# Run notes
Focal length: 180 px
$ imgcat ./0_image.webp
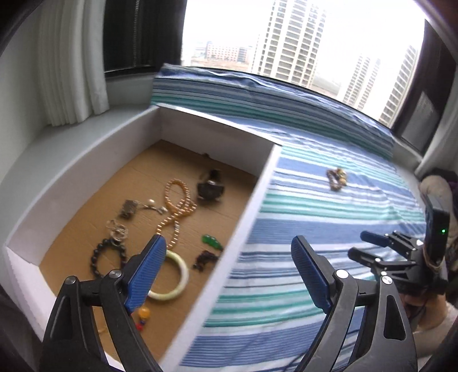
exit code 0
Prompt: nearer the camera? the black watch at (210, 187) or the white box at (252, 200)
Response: Pretty sure it's the white box.

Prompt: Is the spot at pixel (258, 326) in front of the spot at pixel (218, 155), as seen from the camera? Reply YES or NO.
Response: YES

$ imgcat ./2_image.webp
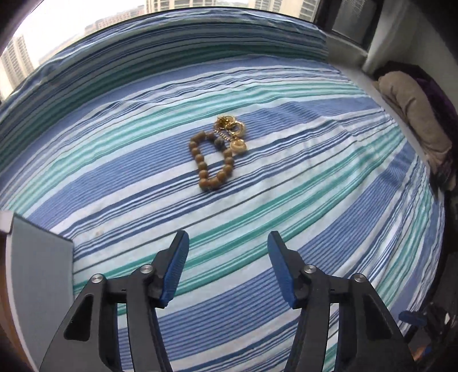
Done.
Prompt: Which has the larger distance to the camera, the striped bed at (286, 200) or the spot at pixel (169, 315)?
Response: The striped bed at (286, 200), I'd say.

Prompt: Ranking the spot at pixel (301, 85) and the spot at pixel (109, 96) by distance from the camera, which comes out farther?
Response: The spot at pixel (301, 85), by depth.

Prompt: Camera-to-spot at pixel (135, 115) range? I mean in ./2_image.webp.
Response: Estimated at 22.2 centimeters.

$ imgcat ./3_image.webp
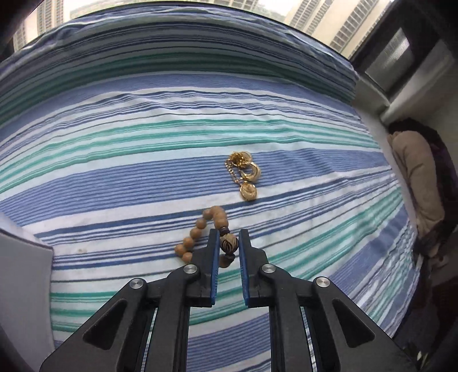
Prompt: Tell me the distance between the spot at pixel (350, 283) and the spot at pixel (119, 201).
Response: Approximately 32.4 centimeters.

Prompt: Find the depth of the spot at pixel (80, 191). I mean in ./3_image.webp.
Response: Approximately 14.5 centimeters.

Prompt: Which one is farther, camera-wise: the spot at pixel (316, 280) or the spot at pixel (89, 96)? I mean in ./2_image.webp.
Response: The spot at pixel (89, 96) is the farther one.

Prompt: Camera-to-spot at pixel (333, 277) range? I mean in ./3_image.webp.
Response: It's about 18.7 centimeters away.

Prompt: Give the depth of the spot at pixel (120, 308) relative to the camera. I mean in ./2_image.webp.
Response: About 12.2 centimeters from the camera.

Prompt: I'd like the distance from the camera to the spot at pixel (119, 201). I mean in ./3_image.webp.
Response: Approximately 15.7 centimeters.

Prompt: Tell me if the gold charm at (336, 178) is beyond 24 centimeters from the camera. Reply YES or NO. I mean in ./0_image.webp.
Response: YES

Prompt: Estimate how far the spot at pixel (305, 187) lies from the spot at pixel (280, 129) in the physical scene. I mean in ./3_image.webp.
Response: Close to 10.0 centimeters.

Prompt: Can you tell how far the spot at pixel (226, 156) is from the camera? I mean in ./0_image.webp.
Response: I'd say 39.0 centimeters.

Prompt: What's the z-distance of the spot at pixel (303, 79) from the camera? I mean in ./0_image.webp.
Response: Roughly 64.5 centimeters from the viewpoint.

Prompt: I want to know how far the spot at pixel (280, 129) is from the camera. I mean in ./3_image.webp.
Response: The spot at pixel (280, 129) sits about 25.8 centimeters away.

